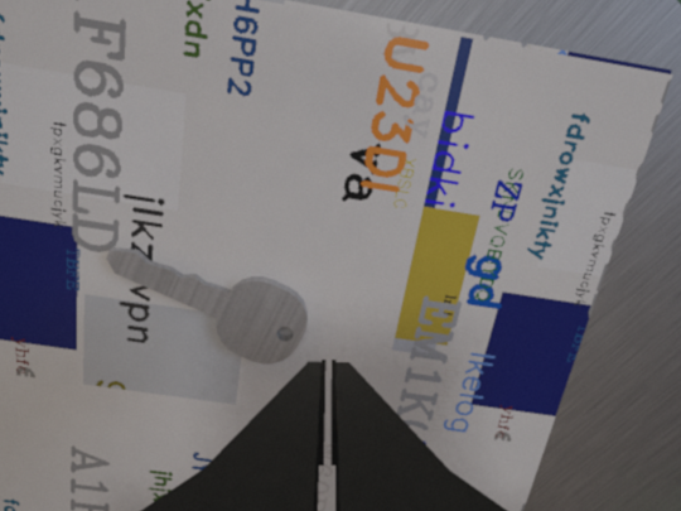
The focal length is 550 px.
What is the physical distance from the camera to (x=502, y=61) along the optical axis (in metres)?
0.120

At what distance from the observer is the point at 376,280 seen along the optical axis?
135mm

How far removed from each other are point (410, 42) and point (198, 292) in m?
0.074

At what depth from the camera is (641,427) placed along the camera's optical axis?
182 mm

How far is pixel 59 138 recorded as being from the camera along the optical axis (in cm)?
12.3

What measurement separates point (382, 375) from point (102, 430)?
0.076 meters

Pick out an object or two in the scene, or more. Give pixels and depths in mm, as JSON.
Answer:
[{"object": "key", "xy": [233, 308], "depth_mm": 133}, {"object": "book", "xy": [226, 178], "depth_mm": 126}]

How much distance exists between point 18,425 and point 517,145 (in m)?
0.145

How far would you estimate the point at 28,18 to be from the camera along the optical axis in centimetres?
11.6

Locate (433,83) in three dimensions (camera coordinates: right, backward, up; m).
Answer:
(0.020, -0.121, 0.037)

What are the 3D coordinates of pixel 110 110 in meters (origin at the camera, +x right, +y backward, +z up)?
(-0.050, -0.121, 0.032)

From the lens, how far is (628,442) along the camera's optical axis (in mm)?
183

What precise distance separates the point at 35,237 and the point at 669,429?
0.197 m

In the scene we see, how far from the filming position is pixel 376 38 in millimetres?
118

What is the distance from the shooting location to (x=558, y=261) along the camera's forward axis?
0.134 meters
